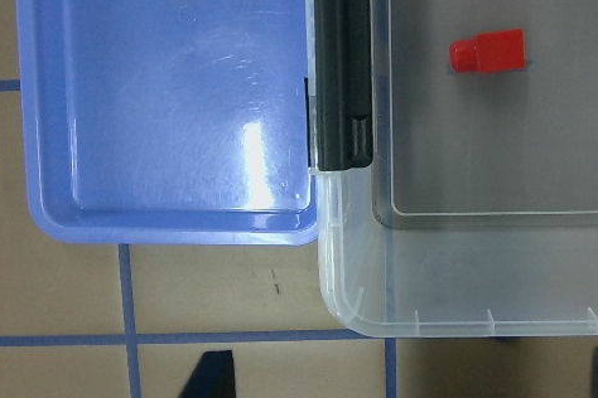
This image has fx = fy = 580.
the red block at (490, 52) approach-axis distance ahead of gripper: 0.316 m
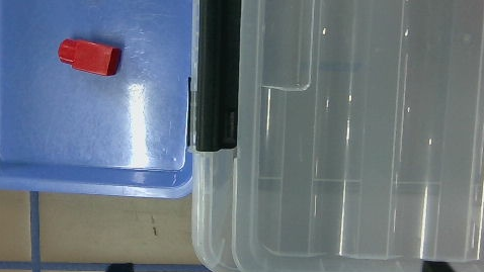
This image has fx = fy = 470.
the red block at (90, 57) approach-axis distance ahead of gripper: 0.338 m
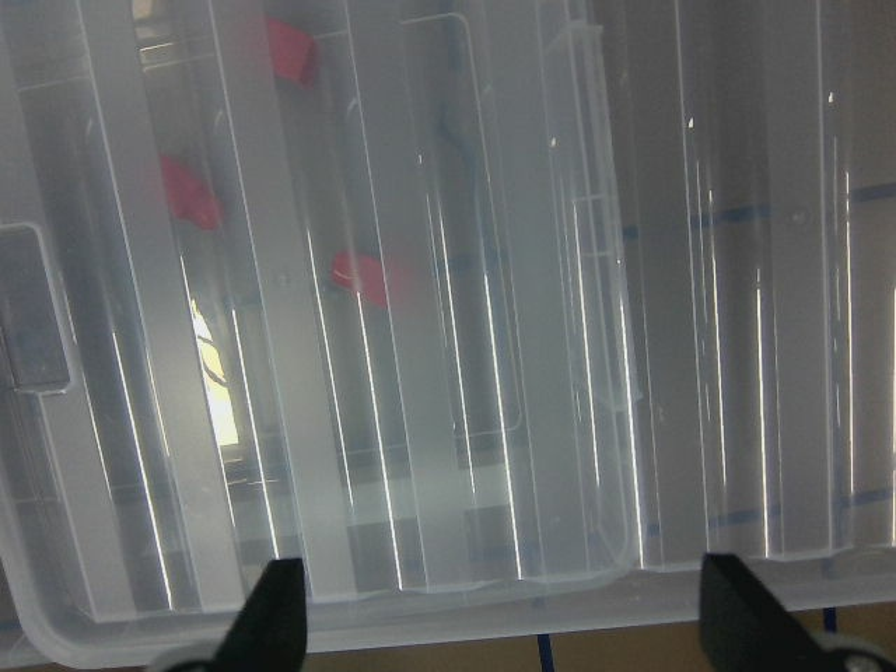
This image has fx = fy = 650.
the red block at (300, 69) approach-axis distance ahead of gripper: 0.245 m
